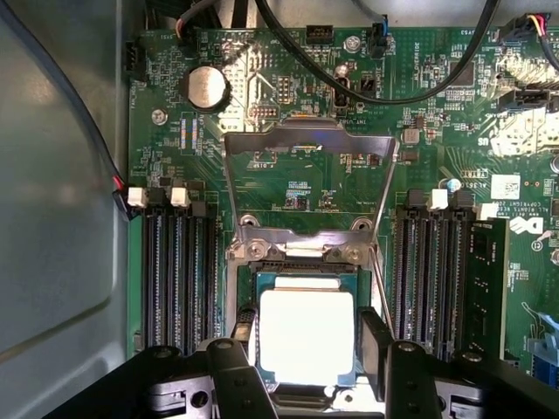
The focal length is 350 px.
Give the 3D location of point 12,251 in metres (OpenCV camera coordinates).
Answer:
(-0.086, 0.012, 0.110)

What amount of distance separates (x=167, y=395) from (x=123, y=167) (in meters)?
0.12

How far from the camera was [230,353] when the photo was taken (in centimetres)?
9.7

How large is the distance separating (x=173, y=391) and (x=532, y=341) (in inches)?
6.62

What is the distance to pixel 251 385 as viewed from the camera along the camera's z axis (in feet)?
0.26

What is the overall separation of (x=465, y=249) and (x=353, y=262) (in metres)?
0.05

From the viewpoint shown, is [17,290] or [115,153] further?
[115,153]

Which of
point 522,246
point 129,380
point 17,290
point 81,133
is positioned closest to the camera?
point 129,380

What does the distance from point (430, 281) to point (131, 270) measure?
0.486ft

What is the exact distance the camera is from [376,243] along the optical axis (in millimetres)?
165

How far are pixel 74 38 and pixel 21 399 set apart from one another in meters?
0.13

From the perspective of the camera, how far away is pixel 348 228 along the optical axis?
168 millimetres

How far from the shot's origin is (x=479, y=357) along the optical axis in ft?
0.30

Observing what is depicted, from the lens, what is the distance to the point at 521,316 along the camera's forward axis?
0.538ft

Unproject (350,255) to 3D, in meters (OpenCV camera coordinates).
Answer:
(0.034, 0.020, 0.163)

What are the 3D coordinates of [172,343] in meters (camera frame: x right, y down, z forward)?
(-0.055, 0.067, 0.175)

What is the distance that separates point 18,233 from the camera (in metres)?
0.11

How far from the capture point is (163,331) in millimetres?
175

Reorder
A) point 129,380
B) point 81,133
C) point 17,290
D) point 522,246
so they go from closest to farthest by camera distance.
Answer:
point 129,380
point 17,290
point 81,133
point 522,246

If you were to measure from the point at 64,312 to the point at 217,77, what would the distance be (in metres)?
0.12

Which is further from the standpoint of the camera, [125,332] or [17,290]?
[125,332]

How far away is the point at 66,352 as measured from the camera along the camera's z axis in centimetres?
13.7

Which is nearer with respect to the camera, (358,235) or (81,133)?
(81,133)
